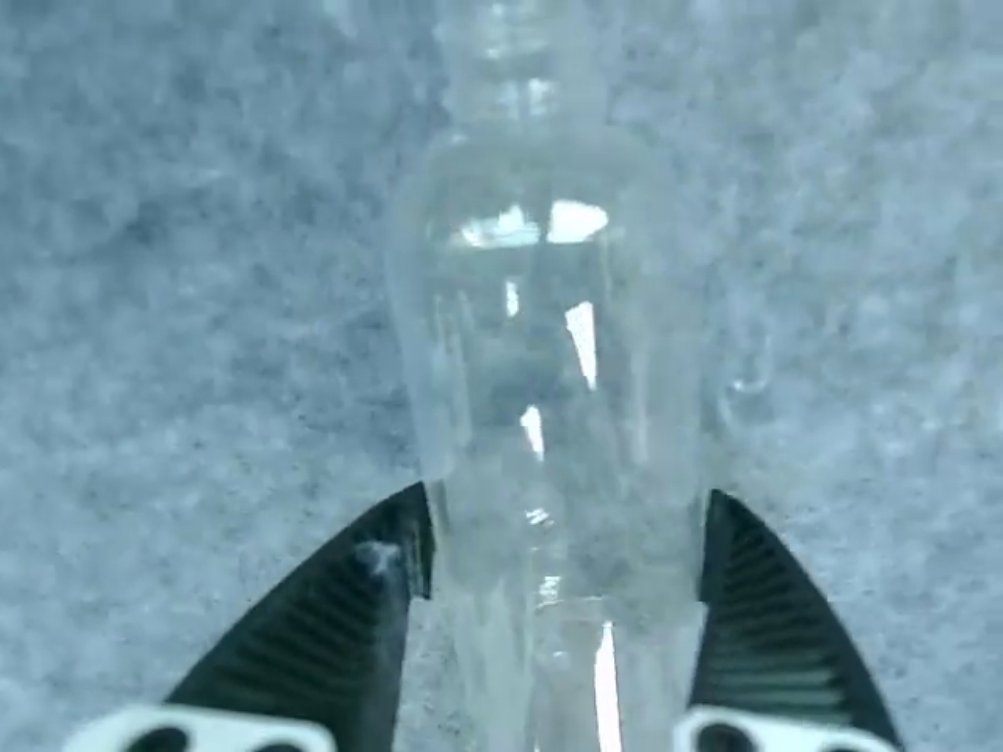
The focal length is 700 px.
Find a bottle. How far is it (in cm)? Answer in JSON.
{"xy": [549, 304], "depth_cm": 11.2}
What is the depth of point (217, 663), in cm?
8.1
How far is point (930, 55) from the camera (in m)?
0.102
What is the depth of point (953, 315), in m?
0.117
